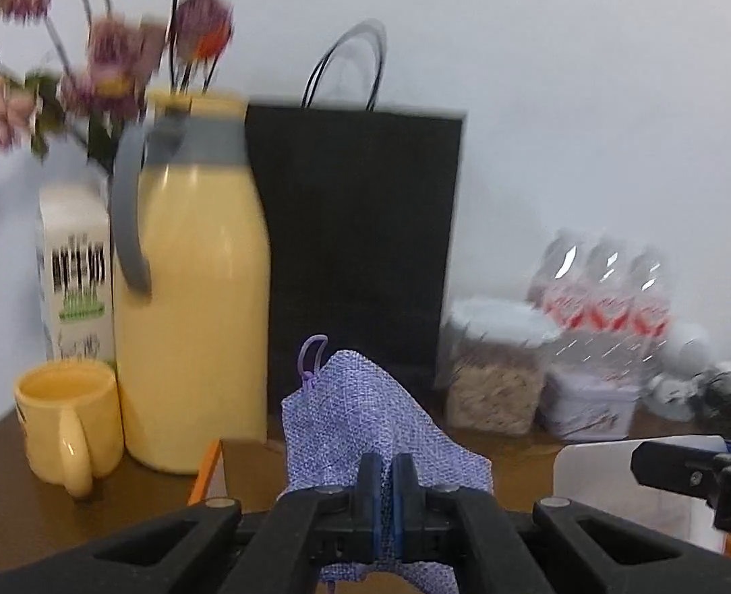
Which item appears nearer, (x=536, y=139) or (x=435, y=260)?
(x=435, y=260)

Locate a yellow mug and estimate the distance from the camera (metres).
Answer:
(68,417), 0.327 metres

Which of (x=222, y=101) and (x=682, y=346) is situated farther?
(x=682, y=346)

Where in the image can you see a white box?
(613, 472)

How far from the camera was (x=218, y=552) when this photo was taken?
0.078 meters

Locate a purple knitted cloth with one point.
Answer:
[365,423]

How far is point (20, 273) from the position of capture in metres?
0.626

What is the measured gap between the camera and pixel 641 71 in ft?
1.832

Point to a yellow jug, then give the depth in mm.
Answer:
(189, 309), 375 mm

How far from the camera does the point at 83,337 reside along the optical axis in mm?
466

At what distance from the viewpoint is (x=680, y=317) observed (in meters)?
0.631

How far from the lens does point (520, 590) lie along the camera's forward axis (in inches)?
2.35

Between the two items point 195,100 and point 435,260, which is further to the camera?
point 435,260

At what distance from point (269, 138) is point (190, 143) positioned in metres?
0.140

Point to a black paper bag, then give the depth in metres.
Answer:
[358,228], 0.504 metres

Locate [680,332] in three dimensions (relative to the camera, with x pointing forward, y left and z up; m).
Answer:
(0.587, -0.425, -0.039)

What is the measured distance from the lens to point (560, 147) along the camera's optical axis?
586mm

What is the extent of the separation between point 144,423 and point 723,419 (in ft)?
2.391

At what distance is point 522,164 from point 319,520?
22.87 inches

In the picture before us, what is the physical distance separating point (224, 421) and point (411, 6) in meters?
0.517

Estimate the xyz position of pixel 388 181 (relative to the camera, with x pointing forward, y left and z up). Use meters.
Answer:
(0.492, -0.022, 0.115)

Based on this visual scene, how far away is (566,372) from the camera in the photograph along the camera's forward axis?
55.6cm

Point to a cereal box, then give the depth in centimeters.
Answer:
[493, 370], 50.9 centimeters
